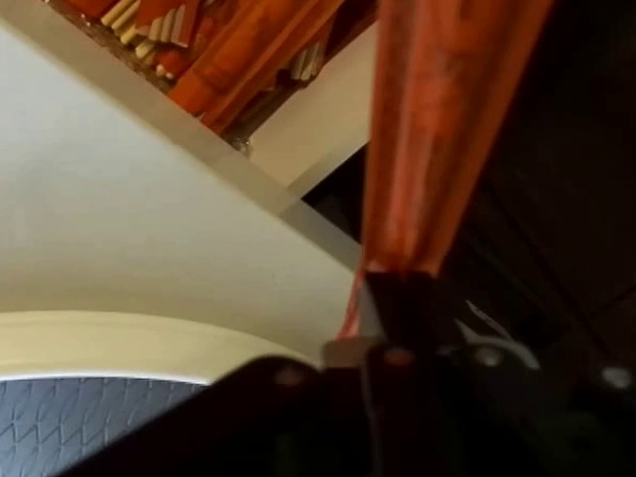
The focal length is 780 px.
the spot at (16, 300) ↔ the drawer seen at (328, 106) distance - 19.0 centimeters
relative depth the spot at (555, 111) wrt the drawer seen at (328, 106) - 52.1 centimeters
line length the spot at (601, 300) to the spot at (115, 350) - 62.7 centimeters
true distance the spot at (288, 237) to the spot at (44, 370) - 11.4 centimeters
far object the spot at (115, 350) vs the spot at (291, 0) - the spot at (291, 0)
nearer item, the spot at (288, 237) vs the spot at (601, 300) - the spot at (288, 237)
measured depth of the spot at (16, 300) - 30.7 centimeters
